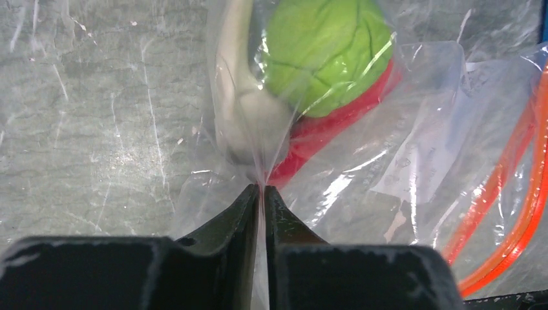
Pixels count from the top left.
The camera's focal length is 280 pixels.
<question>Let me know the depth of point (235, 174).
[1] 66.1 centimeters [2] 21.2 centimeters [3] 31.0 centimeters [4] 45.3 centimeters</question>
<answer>[2]</answer>
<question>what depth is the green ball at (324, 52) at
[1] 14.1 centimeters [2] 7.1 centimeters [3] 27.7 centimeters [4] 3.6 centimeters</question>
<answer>[1]</answer>
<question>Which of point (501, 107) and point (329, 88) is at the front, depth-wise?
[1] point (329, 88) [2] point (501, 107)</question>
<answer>[1]</answer>
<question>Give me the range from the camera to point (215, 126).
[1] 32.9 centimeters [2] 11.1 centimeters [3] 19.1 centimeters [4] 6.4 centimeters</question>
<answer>[3]</answer>
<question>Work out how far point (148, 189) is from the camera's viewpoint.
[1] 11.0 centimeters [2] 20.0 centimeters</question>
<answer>[2]</answer>
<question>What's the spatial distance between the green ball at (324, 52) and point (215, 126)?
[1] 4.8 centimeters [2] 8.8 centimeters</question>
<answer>[2]</answer>
